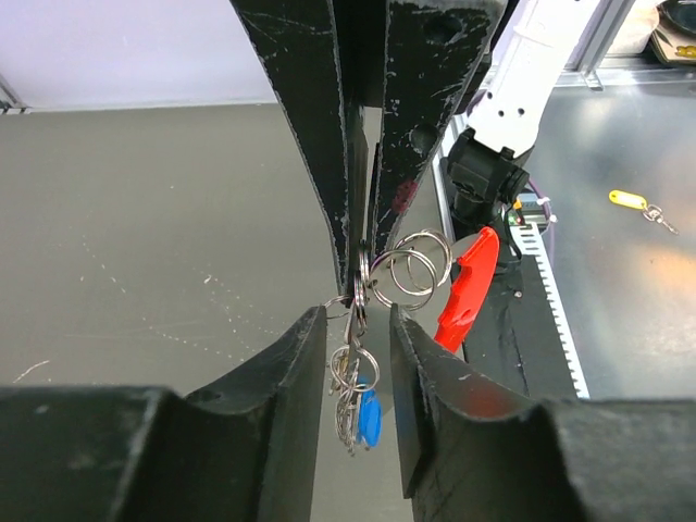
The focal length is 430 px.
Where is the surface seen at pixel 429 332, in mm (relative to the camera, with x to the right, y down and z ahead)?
(89, 84, 504)

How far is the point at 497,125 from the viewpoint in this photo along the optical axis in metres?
0.434

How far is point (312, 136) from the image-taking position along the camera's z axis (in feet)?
0.379

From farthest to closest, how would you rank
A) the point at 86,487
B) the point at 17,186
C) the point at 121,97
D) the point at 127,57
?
1. the point at 121,97
2. the point at 127,57
3. the point at 17,186
4. the point at 86,487

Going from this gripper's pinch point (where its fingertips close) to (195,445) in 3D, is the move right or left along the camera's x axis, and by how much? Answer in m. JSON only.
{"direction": "left", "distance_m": 0.017}

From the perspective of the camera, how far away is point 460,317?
0.213 metres

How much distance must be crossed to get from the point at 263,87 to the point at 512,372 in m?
0.611

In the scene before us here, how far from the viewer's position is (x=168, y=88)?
748 mm

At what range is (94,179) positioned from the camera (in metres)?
0.629

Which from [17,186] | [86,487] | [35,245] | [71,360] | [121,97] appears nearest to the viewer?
[86,487]

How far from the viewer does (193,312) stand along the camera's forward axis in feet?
1.712

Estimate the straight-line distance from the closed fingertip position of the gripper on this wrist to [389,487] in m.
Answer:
0.349

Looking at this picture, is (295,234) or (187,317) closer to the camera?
(187,317)

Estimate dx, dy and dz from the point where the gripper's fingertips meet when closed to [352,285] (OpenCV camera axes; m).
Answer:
(-0.001, -0.010, 0.009)

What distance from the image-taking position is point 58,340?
0.505 m

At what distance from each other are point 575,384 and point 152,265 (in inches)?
21.10

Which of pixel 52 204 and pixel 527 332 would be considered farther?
pixel 52 204

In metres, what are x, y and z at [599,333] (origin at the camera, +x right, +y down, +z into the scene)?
(0.294, 0.086, 0.503)

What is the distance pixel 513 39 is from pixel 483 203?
0.190 m

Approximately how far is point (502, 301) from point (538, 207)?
0.162 metres

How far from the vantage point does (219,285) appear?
0.541 metres

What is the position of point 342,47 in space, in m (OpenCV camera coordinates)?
(-0.003, -0.048, 0.094)

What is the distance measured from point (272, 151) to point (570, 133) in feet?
1.538

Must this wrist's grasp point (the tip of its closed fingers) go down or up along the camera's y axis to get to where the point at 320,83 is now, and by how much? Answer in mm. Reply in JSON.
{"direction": "up", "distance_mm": 62}

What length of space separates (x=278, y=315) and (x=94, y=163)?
39.6 centimetres

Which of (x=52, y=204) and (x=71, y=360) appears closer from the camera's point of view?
(x=71, y=360)

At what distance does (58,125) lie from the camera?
27.05 inches
